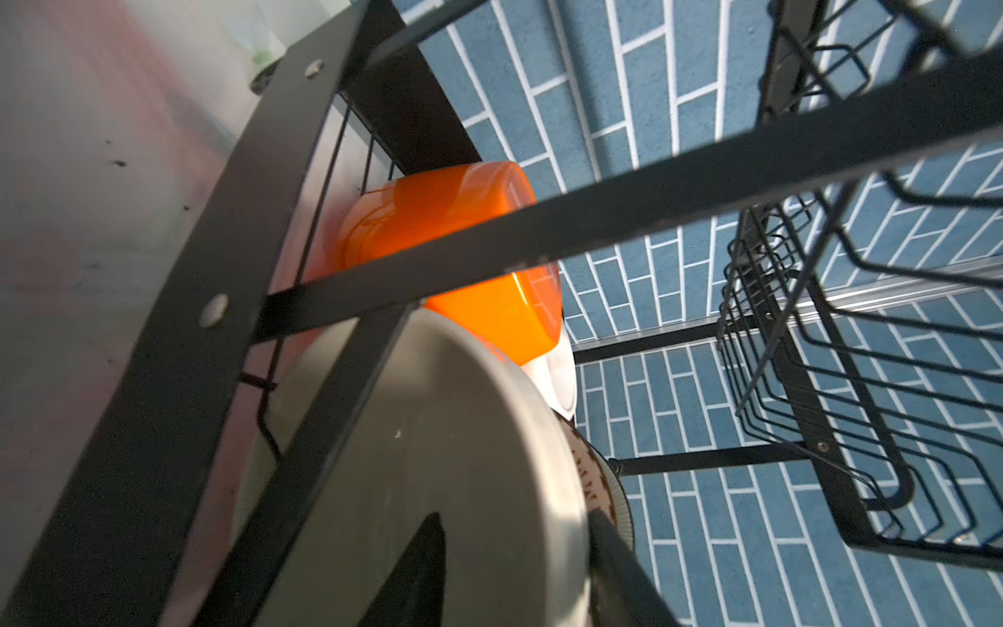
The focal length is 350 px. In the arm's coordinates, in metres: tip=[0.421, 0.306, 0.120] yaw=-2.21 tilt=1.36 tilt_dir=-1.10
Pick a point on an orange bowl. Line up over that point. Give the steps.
Orange bowl: at (444, 203)
Going straight down, the gripper lands at: (263, 539)
Offset right in the image ≈ -0.015 m (measured parallel to the ground, though from here the point appears right of the landing spot)
Offset up in the image ≈ 0.123 m
Image right, in the arm's axes = (cos(yaw), sin(yaw)) = (cos(-2.21), sin(-2.21)) = (-0.597, -0.803)
Image up, in the arm's axes = (-sin(yaw), cos(yaw)) = (0.803, -0.597)
Move = offset right × image right + offset up × image up = -0.015 × (-0.597, -0.803) + 0.123 × (0.803, -0.597) = (0.108, -0.061) m
Target = tip + move = (0.421, 0.306) + (0.108, -0.061) = (0.529, 0.245) m
Length of the move = √(0.108² + (-0.061)²) = 0.124 m
Lined up already (within 0.02 m)? 0.124 ≥ 0.02, so no
